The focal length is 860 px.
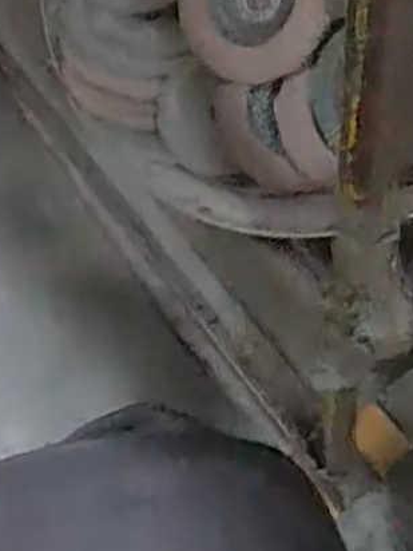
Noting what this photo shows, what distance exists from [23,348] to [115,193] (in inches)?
6.21

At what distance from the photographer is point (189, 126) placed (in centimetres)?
50.4

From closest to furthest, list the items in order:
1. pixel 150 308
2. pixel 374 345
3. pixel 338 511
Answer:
1. pixel 374 345
2. pixel 338 511
3. pixel 150 308

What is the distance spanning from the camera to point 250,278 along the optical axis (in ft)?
2.450

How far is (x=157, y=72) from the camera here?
1.647 ft

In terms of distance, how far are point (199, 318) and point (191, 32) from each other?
0.966ft

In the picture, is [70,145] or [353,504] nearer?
[353,504]

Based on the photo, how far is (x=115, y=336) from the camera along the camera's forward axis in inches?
28.99

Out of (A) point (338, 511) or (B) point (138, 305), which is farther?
(B) point (138, 305)

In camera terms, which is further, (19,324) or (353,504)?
(19,324)

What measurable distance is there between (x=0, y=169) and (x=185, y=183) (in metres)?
0.362

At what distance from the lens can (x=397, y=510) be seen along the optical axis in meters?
0.648

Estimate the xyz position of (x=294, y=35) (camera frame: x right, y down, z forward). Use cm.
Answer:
(4.8, -13.0, 45.3)

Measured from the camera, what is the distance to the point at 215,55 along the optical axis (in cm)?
47.7

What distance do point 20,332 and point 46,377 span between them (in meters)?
0.046

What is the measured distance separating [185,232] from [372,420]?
231 millimetres

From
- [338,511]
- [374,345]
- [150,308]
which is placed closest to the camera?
[374,345]

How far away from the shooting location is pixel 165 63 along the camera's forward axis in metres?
0.502

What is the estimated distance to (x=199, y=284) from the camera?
0.746 meters

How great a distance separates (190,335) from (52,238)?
0.156 metres

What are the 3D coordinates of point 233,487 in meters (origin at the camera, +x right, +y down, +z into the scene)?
(0.012, 0.088, 0.377)

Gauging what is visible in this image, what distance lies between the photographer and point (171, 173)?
50.3 cm

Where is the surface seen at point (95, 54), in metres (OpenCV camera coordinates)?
(-0.067, -0.133, 0.511)
